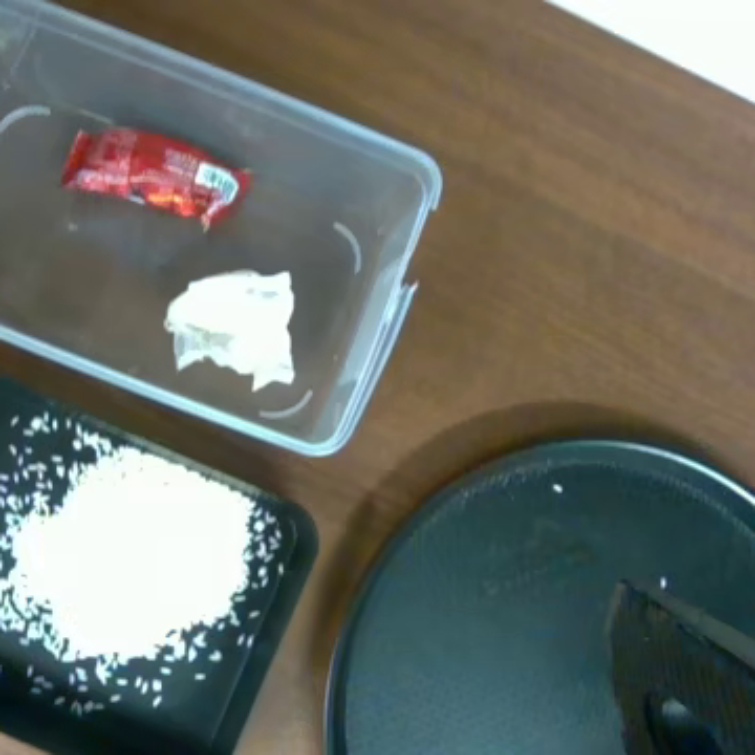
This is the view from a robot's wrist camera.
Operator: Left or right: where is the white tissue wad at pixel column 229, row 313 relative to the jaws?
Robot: Left.
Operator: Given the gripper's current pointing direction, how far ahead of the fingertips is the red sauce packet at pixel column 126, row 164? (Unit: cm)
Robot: Roughly 39.0 centimeters.
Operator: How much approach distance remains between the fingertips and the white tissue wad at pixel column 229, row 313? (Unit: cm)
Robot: Roughly 33.7 centimeters.
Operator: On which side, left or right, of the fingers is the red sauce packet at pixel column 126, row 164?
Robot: Left.
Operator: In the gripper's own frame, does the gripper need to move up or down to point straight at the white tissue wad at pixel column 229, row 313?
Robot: Down.
